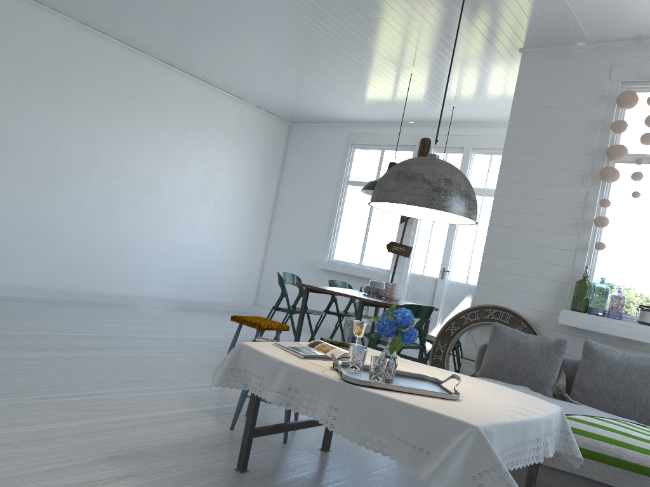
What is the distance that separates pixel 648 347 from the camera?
4615 millimetres

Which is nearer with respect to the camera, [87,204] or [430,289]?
[87,204]

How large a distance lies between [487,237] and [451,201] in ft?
9.67

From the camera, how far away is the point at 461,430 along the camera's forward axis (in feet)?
7.39

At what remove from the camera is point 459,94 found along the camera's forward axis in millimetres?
7265

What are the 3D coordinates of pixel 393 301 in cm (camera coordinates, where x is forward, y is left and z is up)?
(651, -80, -55)

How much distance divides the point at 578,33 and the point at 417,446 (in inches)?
169

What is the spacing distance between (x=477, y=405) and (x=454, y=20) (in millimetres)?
3952

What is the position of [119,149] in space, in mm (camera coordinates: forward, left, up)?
(8066, 2952, 1497)

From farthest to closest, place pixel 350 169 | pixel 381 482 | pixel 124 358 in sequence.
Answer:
pixel 350 169 → pixel 124 358 → pixel 381 482

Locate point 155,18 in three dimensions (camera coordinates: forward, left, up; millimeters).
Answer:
(6710, 2017, 2805)

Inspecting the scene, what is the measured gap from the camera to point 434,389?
2768mm

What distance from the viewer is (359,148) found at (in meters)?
9.69

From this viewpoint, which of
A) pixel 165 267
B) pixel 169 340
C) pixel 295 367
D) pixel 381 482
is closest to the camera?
pixel 295 367

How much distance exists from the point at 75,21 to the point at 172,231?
3.25m

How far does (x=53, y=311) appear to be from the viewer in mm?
6735

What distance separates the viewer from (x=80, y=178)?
769 cm

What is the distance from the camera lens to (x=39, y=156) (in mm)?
7238

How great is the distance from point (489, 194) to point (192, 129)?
4.72 metres

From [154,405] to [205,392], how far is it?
0.65m

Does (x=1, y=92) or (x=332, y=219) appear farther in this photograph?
(x=332, y=219)

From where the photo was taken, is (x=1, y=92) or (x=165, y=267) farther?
(x=165, y=267)

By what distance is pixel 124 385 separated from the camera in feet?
14.1
